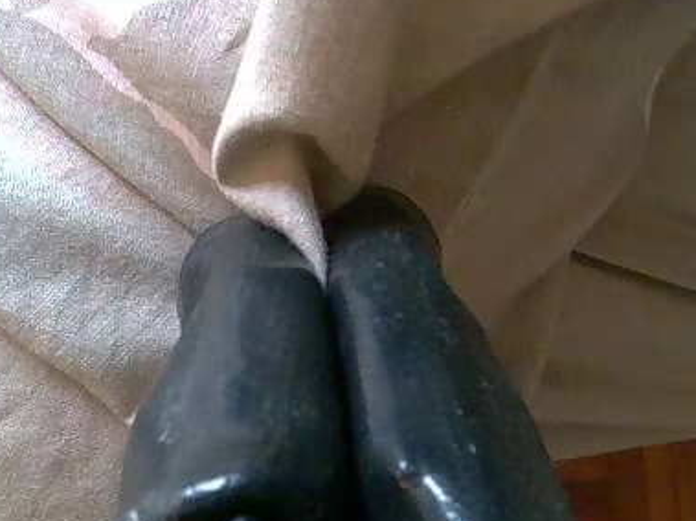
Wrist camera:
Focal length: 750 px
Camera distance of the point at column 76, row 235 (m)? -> 0.090 m.
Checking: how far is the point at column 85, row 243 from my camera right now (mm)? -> 91 mm.
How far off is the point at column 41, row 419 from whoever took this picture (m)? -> 0.091 m.
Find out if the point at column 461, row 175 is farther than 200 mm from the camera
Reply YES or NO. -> NO.
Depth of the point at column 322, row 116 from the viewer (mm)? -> 69 mm.
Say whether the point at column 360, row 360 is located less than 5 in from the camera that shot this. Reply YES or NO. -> YES.
